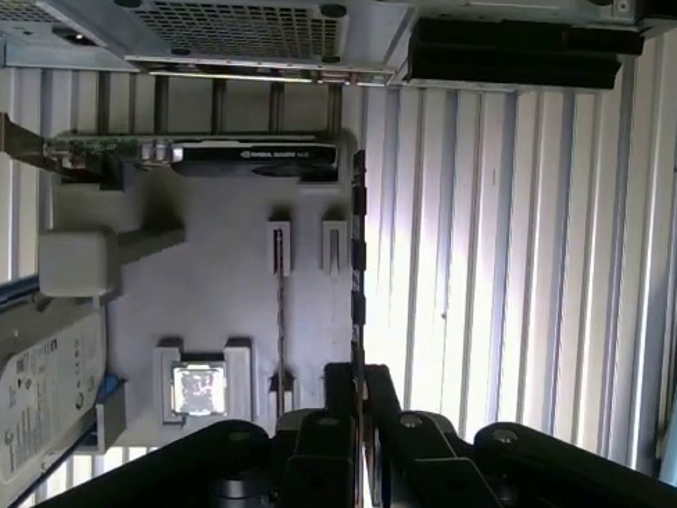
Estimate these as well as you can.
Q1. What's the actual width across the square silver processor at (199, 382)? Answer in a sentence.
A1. The true width of the square silver processor at (199, 382) is 1.4 inches.

